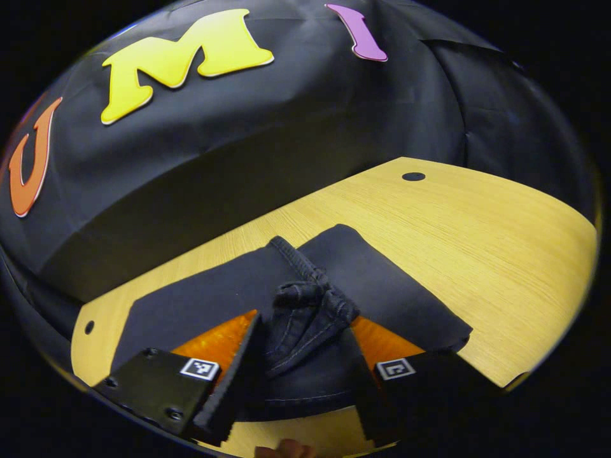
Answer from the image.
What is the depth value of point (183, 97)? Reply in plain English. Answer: Along the camera's viewing axis, point (183, 97) is 9.1 inches out.
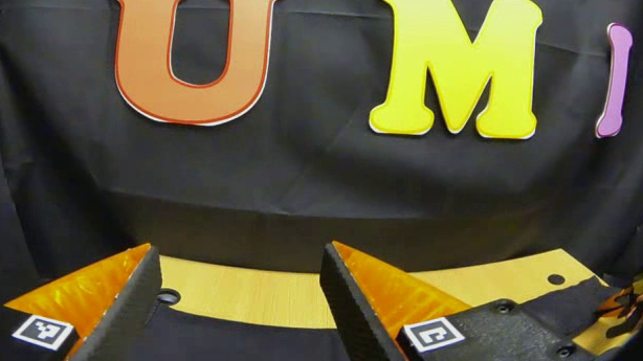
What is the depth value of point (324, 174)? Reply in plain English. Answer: Along the camera's viewing axis, point (324, 174) is 21.8 inches out.
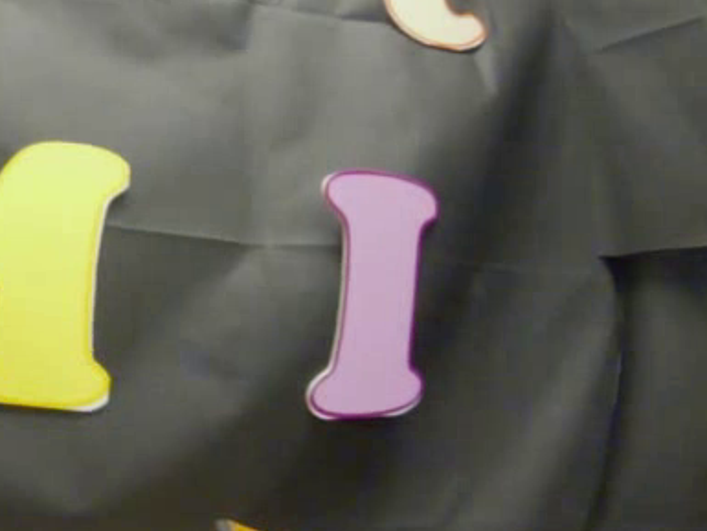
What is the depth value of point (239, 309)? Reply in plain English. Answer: Along the camera's viewing axis, point (239, 309) is 31.1 inches out.
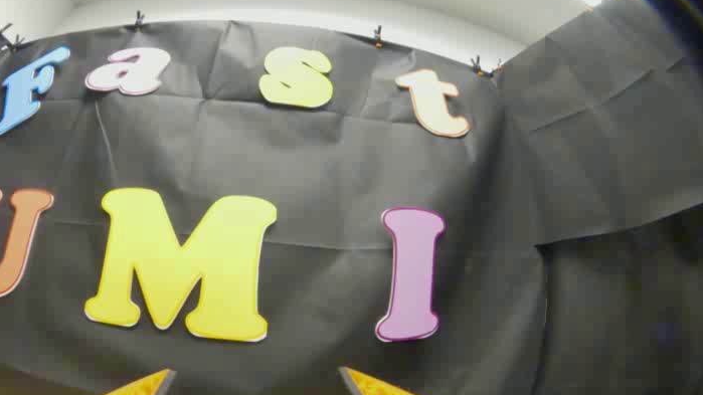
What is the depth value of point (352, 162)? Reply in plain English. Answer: Along the camera's viewing axis, point (352, 162) is 41.7 inches out.
